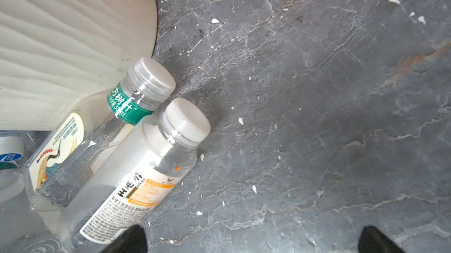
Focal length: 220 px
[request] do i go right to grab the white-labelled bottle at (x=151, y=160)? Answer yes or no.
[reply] No.
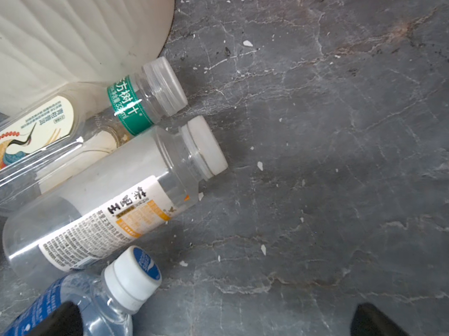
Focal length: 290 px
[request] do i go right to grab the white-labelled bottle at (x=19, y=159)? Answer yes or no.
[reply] No.
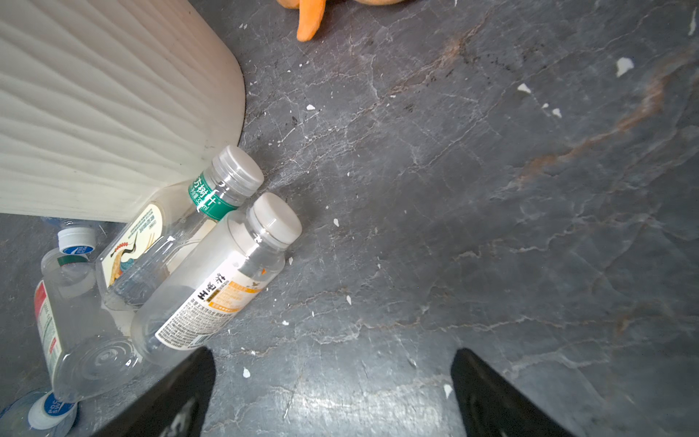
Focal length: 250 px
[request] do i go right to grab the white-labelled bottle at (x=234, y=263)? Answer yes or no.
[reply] No.
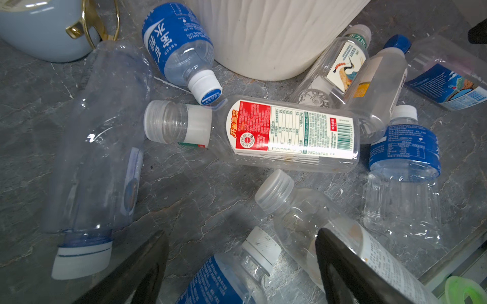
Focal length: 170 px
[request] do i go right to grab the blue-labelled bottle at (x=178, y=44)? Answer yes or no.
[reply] No.
